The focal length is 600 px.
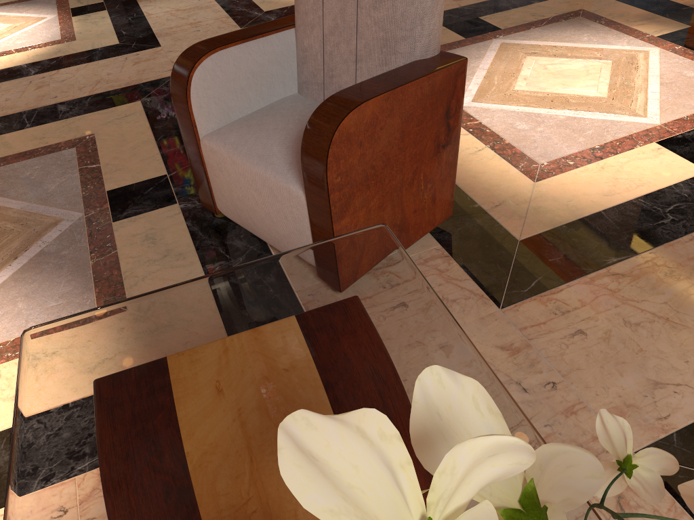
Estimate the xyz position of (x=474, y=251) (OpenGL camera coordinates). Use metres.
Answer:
(0.40, -0.05, -1.91)

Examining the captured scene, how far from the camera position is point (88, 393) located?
3.17 ft

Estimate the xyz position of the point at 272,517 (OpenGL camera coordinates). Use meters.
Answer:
(-0.10, -0.37, -0.78)

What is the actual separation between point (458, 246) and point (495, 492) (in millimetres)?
1591

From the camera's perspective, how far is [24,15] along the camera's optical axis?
4.42 meters

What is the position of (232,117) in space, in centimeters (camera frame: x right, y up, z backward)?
(-37, 39, -196)

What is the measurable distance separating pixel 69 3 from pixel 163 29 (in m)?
1.22

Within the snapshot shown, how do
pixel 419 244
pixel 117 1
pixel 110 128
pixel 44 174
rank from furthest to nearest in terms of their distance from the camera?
pixel 117 1
pixel 110 128
pixel 44 174
pixel 419 244

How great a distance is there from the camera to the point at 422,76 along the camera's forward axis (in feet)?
5.23

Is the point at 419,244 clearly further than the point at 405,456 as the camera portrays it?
Yes

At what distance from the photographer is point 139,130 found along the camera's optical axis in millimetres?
2784

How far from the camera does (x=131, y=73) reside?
3346mm

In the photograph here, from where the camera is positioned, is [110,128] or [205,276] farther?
[110,128]

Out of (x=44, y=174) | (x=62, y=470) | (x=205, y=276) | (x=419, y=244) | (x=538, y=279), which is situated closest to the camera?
(x=62, y=470)

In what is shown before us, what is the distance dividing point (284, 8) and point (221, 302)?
11.0 ft

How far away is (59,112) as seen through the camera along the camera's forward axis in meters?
3.02

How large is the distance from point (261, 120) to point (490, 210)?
83 cm

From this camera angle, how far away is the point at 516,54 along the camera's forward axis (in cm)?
309

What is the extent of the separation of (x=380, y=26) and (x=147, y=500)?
4.41ft

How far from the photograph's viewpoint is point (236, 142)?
1843mm

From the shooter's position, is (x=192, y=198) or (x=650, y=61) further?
(x=650, y=61)

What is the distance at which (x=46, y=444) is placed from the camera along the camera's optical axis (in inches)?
35.3

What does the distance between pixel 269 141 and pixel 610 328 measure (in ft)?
3.60
